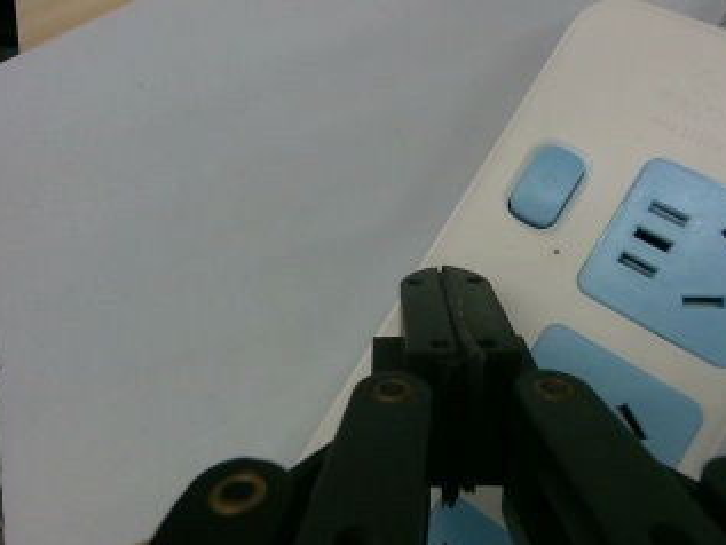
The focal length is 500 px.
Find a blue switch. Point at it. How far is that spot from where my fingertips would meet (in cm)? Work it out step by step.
Where the fingertips would meet: pixel (443, 308), depth ≈ 11.4 cm
Blue switch: pixel (546, 184), depth ≈ 10.9 cm
Forward = object depth − fingertip depth = 10.9 − 11.4 = -0.5 cm
Right of the fingertips ≈ 2.2 cm
Down from the fingertips ≈ -2.7 cm
Distance = √(forward² + right² + down²) = √((-0.5)² + 2.2² + (-2.7)²) = 3.5 cm
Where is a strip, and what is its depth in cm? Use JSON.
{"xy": [706, 172], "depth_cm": 10.3}
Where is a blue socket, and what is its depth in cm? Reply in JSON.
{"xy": [692, 262], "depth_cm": 10.1}
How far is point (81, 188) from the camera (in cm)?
18.2
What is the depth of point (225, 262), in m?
0.161
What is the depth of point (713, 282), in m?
0.099
